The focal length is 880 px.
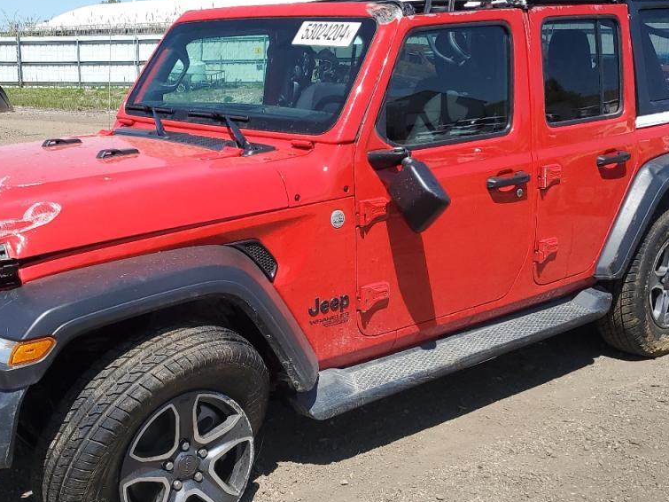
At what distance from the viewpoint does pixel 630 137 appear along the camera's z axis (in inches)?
197

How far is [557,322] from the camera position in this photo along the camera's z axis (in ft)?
15.4

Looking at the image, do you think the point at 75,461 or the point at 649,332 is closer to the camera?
the point at 75,461

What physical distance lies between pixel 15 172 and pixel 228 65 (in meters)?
1.35

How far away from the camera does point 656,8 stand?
17.3 ft

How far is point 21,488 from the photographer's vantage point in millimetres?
3664

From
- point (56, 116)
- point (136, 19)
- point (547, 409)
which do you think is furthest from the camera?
point (136, 19)

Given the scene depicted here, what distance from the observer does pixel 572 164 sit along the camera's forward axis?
459 centimetres

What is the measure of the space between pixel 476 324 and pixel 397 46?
144 cm

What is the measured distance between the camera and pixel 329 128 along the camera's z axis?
12.1ft

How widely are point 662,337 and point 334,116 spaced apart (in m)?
2.80

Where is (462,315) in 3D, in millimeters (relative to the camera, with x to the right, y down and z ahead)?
(602, 304, 4226)

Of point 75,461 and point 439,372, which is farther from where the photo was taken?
point 439,372

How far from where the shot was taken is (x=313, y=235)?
3527 millimetres

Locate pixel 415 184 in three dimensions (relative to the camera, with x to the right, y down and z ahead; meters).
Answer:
(0.32, -0.26, 3.54)

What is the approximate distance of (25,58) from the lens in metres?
30.1

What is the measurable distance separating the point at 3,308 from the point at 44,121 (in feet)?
60.7

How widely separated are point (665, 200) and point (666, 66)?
77 cm

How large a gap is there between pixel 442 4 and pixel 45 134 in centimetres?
1403

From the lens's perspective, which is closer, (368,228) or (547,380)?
(368,228)

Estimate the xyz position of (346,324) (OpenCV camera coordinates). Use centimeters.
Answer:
(5, 31, 372)

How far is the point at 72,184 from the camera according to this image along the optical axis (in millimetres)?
3166

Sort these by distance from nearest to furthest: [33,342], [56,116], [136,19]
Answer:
1. [33,342]
2. [56,116]
3. [136,19]
